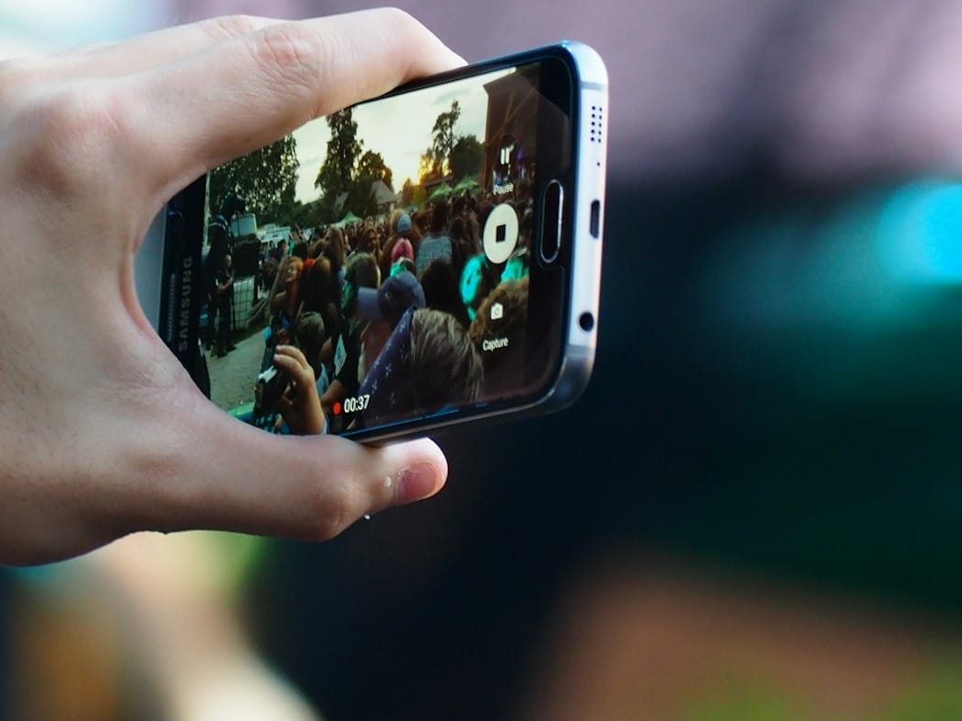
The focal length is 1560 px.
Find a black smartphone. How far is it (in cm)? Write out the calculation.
Position in the image: (400, 256)
Endpoints: (179, 355), (603, 164)
Apparent size = √((603 - 179)² + (355 - 164)²) = 465 px
True size ≈ 11.8 cm
Depth = focal length · true size / apparent size = 1560 · 11.8 / 465 = 39.6 cm
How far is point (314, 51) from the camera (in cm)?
35.6
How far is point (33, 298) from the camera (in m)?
0.34
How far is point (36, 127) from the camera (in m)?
0.34
